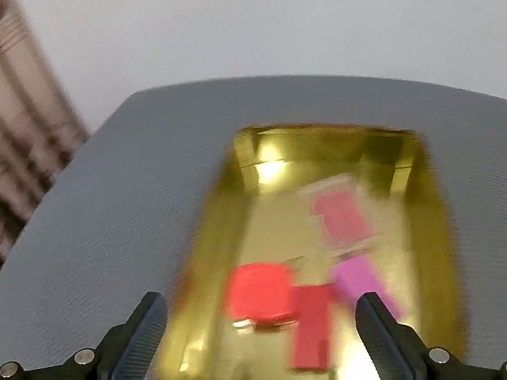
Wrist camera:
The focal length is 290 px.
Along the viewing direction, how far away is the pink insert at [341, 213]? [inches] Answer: 8.9 in.
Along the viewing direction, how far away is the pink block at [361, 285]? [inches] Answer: 7.5 in.
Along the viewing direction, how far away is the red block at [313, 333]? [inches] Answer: 6.8 in.
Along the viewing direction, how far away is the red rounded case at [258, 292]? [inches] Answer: 7.7 in.
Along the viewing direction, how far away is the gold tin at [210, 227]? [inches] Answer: 8.4 in.
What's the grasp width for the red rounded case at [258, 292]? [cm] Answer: 4.5 cm.
